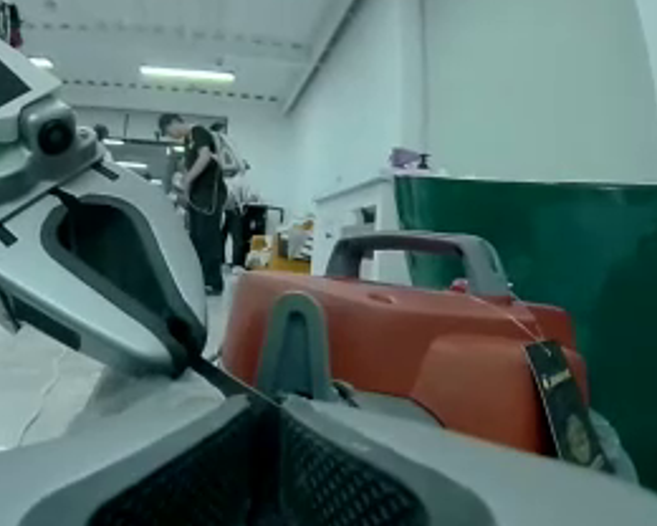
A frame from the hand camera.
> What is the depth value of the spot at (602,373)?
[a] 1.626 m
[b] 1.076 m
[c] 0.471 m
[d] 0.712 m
c
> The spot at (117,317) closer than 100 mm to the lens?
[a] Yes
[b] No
b
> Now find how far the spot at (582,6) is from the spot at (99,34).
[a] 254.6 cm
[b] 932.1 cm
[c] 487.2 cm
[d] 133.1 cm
c
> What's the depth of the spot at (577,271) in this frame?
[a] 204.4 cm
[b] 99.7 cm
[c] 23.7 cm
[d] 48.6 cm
d
